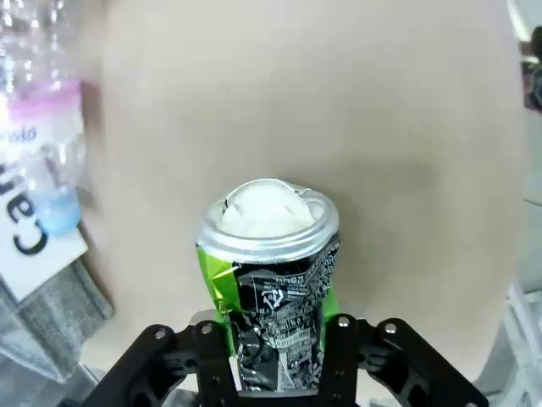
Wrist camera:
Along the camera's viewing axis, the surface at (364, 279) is 0.17m out.
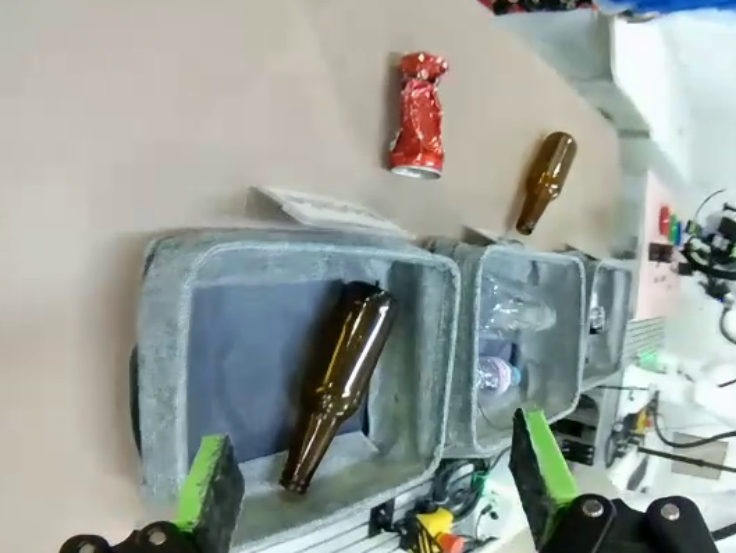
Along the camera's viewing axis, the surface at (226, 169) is 0.38m out.
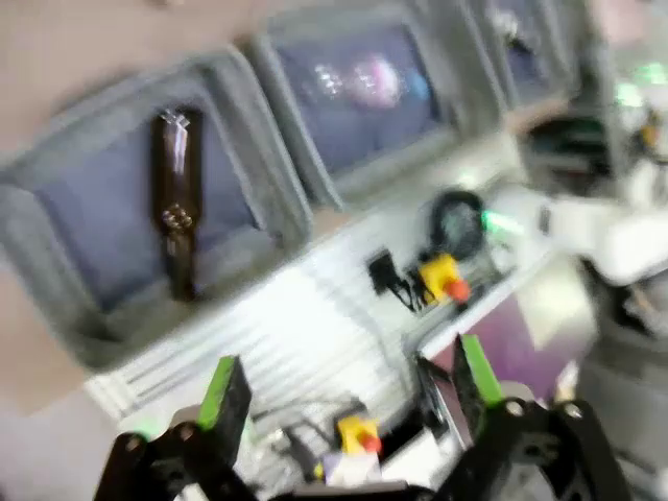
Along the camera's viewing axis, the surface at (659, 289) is 1.67m out.
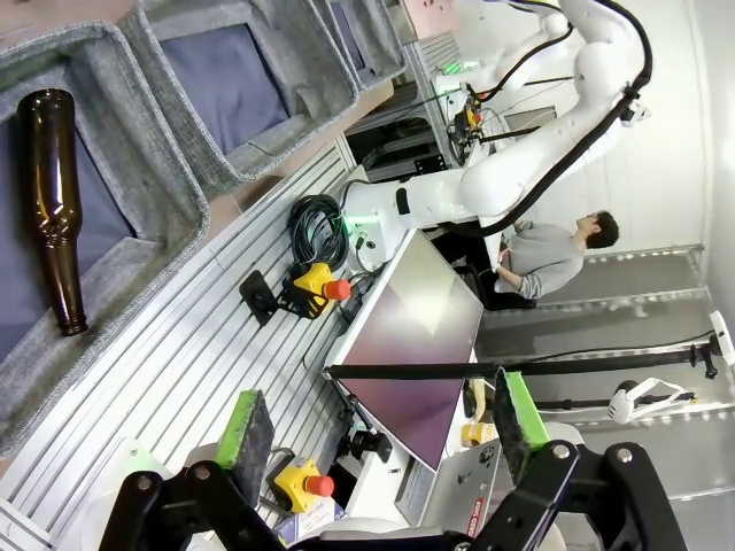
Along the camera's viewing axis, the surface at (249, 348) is 0.67m out.
